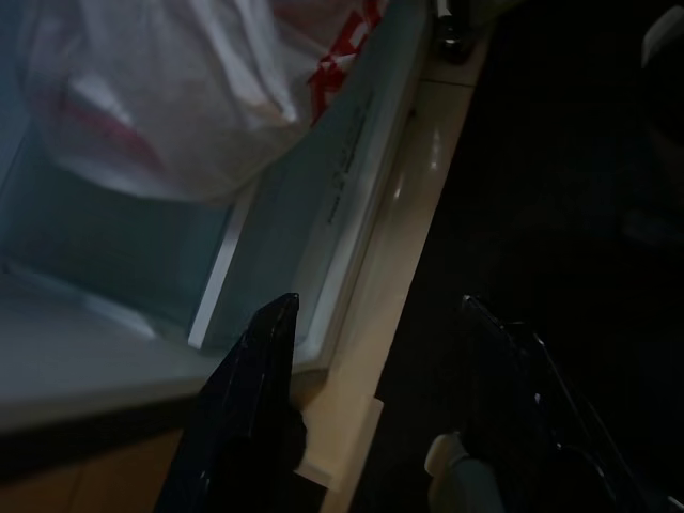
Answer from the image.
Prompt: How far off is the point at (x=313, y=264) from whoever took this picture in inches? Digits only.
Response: 19.2

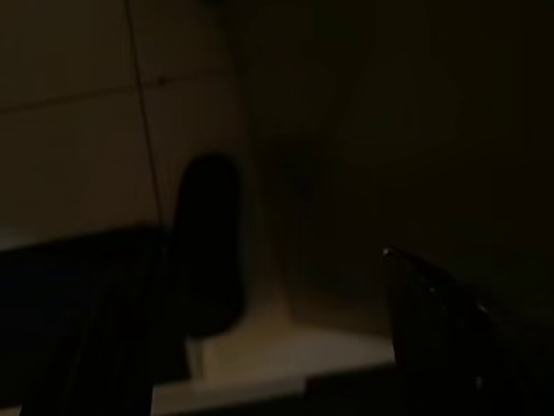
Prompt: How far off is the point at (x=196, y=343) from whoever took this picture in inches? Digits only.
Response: 26.6

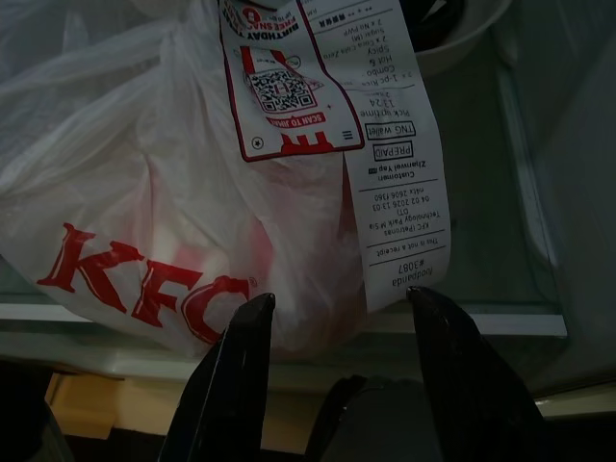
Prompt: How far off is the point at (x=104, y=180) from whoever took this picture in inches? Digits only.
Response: 7.0

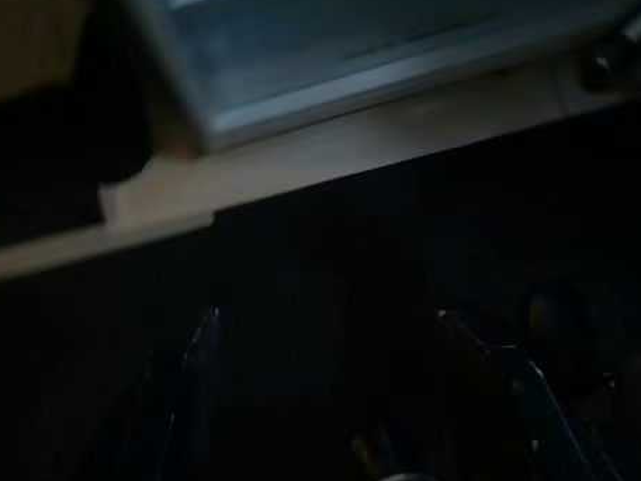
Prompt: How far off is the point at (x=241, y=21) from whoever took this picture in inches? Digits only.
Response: 17.8

